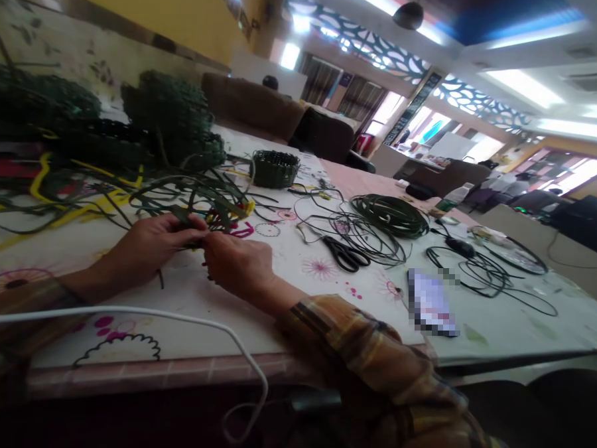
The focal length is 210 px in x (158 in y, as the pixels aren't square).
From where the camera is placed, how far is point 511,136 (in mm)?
5765

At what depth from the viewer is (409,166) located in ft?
11.622

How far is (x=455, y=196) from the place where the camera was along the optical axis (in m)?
0.834

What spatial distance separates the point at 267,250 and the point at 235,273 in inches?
2.07

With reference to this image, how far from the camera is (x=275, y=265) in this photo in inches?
14.97

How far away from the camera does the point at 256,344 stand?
0.831 ft

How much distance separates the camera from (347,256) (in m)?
0.441

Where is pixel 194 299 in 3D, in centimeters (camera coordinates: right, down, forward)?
(-13.9, 13.5, 28.4)

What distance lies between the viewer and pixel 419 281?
44.2 cm

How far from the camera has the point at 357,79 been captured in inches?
173.88

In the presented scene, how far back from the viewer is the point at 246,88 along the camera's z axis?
141.4cm

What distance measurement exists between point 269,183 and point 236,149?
0.308m

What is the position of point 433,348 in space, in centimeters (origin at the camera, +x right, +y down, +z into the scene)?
(21.9, 26.5, 32.0)

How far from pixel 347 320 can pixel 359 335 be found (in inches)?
0.91

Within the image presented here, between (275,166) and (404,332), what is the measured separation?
571mm

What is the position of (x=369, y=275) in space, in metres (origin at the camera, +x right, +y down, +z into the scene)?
(0.149, 0.142, 0.423)

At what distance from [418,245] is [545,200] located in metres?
3.889
